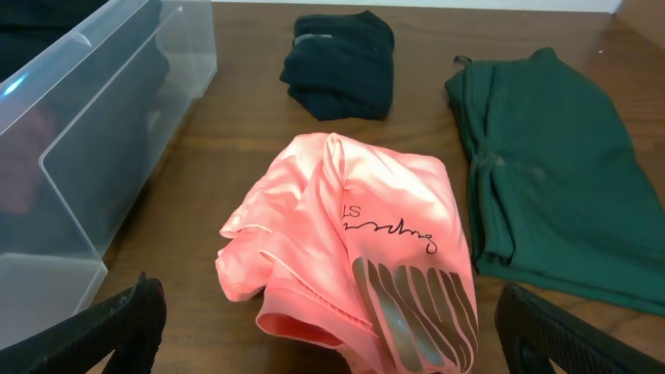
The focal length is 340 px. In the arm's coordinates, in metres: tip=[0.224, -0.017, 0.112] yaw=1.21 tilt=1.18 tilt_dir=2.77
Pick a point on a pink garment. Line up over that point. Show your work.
Pink garment: at (353, 239)
Going straight down, the gripper lands: below the image
Error right in the image: about 0.012 m
Error up in the image: about 0.055 m
Image right, in the arm's axes = (cos(yaw), sin(yaw)) = (cos(1.21), sin(1.21)) = (0.353, 0.936)
Image up, in the arm's axes = (-sin(yaw), cos(yaw)) = (-0.936, 0.353)
Move = error right * image right + error up * image up = 0.012 * (0.353, 0.936) + 0.055 * (-0.936, 0.353) = (-0.047, 0.031) m
Goal = tip + move = (0.224, -0.017) + (-0.047, 0.031) = (0.177, 0.014) m
Length of the move = sqrt((-0.047)^2 + 0.031^2) = 0.056 m
Already lined up (within 0.02 m)? 0.056 >= 0.02, so no
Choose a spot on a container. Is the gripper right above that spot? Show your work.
Container: at (94, 135)
Going straight down, the gripper lands: below the image
Error right in the image: about -0.141 m
Error up in the image: about 0.119 m
Image right, in the arm's axes = (cos(yaw), sin(yaw)) = (cos(1.21), sin(1.21)) = (0.353, 0.936)
Image up, in the arm's axes = (-sin(yaw), cos(yaw)) = (-0.936, 0.353)
Move = error right * image right + error up * image up = -0.141 * (0.353, 0.936) + 0.119 * (-0.936, 0.353) = (-0.161, -0.090) m
Goal = tip + move = (0.224, -0.017) + (-0.161, -0.090) = (0.063, -0.107) m
Length of the move = sqrt((-0.161)^2 + (-0.090)^2) = 0.184 m
Lined up (within 0.02 m)? 0.184 >= 0.02, so no
